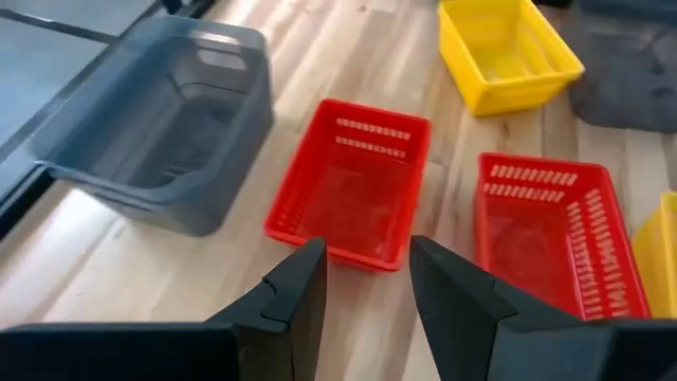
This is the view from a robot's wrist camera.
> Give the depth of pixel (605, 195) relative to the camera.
0.297 meters
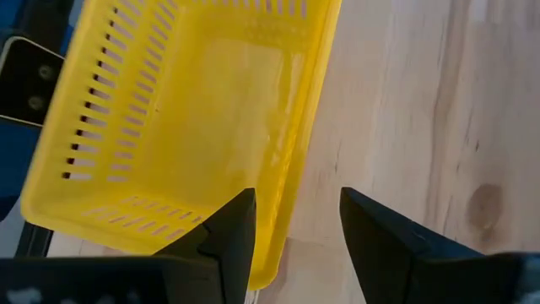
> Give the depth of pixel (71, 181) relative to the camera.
0.129 meters
